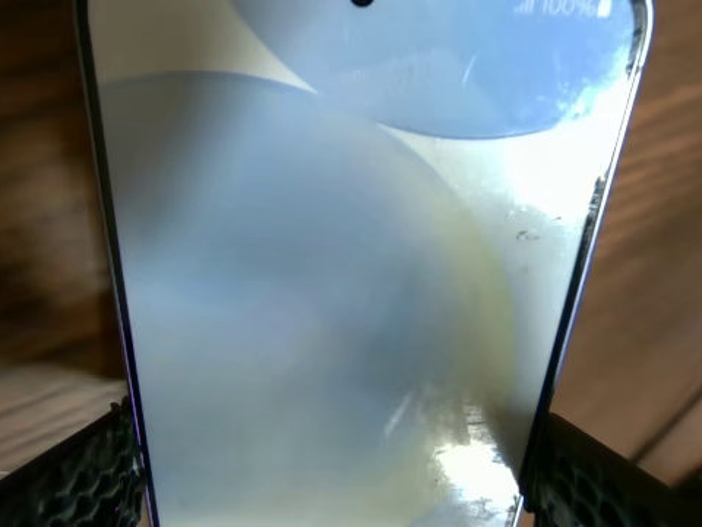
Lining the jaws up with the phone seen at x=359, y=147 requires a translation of 0 centimetres right and 6 centimetres up.
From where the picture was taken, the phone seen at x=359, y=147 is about 7 centimetres away.
